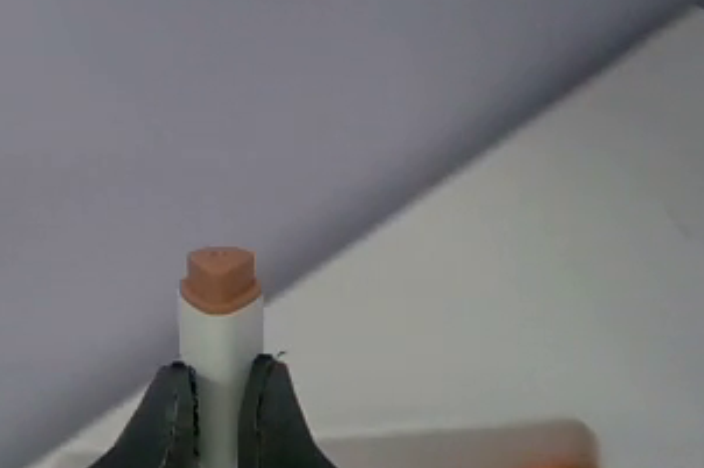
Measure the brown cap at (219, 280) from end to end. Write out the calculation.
Actual size ≈ 1.1 cm
Endpoints: (185, 280), (255, 280)
Size in pixels = 255 − 185 = 70 px
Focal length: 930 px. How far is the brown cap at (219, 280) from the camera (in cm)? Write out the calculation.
Distance from the camera = focal length × actual size / size in pixels = 930 × 1.1 / 70 = 14.6 cm
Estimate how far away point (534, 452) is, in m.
0.256
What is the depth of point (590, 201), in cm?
49.3
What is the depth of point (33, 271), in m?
0.487
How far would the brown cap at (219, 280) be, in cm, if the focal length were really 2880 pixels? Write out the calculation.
Distance from the camera = focal length × actual size / size in pixels = 2880 × 1.1 / 70 = 45.3 cm
